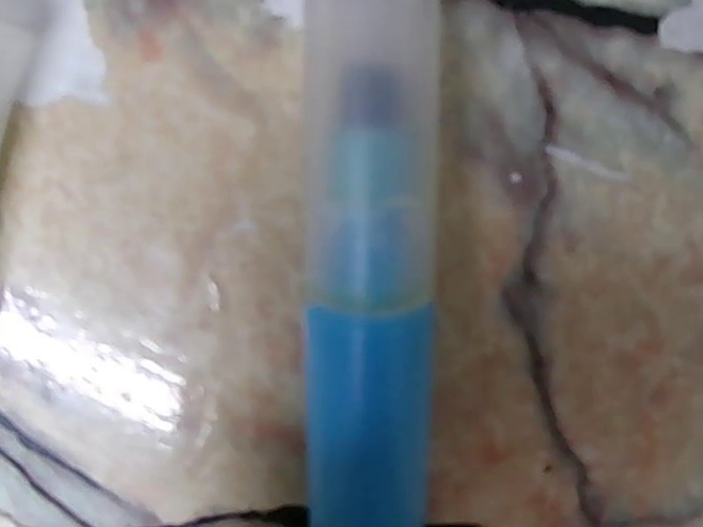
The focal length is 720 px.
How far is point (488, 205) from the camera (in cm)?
8.8
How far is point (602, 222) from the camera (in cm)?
8.8
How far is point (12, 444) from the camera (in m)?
0.092
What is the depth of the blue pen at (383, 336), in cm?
8.0
